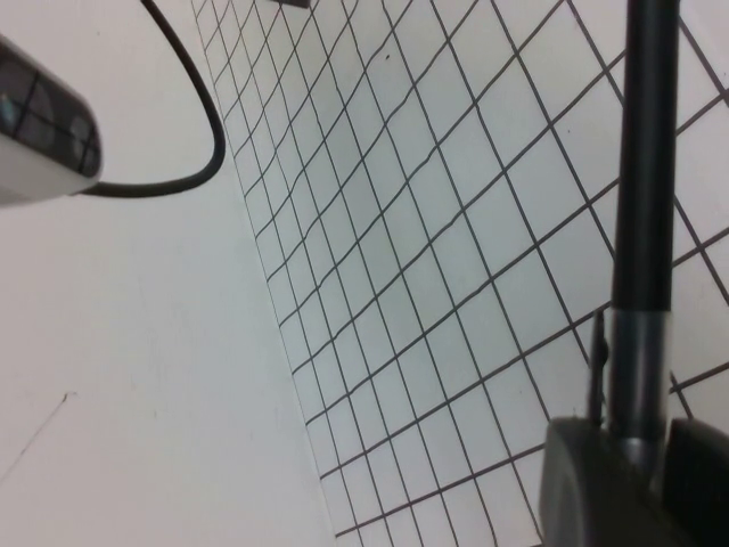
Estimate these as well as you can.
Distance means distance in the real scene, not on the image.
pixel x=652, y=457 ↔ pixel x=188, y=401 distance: 0.508 m
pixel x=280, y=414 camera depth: 0.612 m
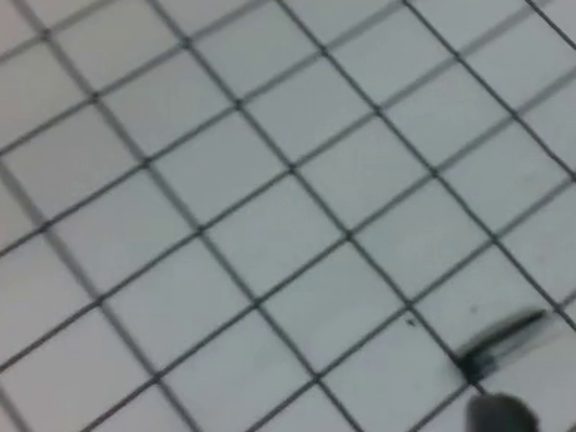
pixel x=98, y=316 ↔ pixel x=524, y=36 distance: 0.271 m
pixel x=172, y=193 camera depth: 0.433 m
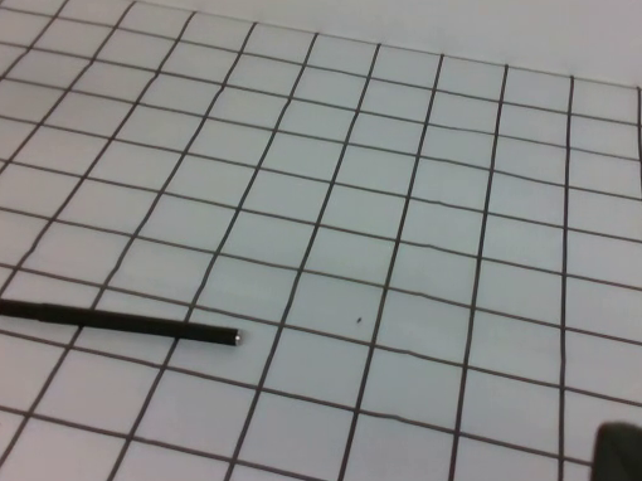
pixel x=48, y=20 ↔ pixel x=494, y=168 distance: 0.384 m
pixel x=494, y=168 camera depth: 0.560 m
